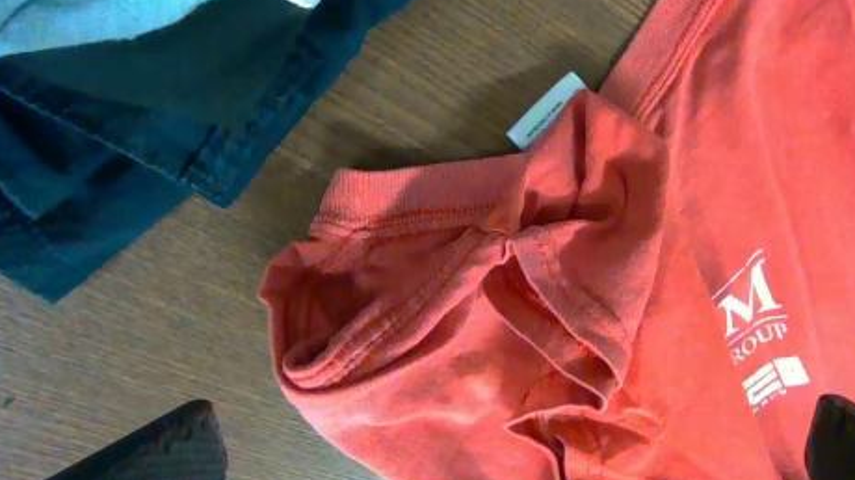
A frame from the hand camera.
- the T-shirt located at (792, 224) horizontal side vs hand: Right.
- the dark garment located at (62, 166) L-R distance from jaws: Left by 5 inches.
- Image vertical correction to aim the jaws at the dark garment located at (62, 166): Up.
